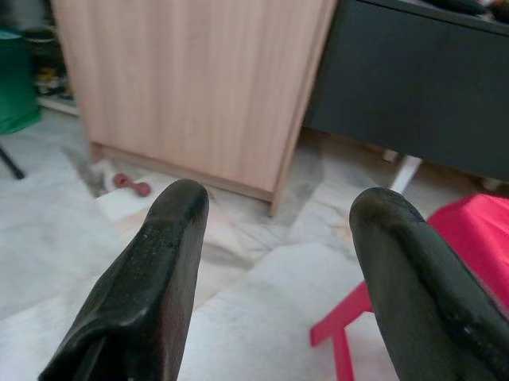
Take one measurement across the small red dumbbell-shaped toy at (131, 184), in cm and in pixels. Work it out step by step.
Actual size ≈ 11.2 cm
Edges: (113, 177), (149, 192)
Apparent size = √((149 − 113)² + (192 − 177)²) = 39 px
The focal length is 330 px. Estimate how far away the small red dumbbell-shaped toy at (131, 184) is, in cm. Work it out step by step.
Depth = focal length × actual size / apparent size = 330 × 11.2 / 39 = 94.8 cm
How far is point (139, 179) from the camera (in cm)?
93.3
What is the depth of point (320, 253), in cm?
84.6
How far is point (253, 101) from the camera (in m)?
0.714
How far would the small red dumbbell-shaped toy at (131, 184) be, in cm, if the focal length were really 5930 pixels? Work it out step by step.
Depth = focal length × actual size / apparent size = 5930 × 11.2 / 39 = 1703.0 cm
